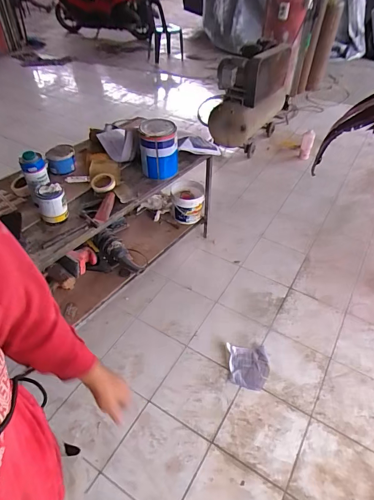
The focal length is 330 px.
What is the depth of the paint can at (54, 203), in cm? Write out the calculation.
Endpoints: (48, 184), (56, 224)
Physical span ≈ 15.0 cm
Span in the image = √((56 - 48)² + (224 - 184)²) = 41 px
Depth = focal length · physical span / span in the image = 330 · 15.0 / 41 = 120.7 cm
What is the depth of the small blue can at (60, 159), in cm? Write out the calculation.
Endpoints: (60, 144), (60, 175)
Physical span ≈ 13.7 cm
Span in the image = 175 - 144 = 31 px
Depth = focal length · physical span / span in the image = 330 · 13.7 / 31 = 145.8 cm
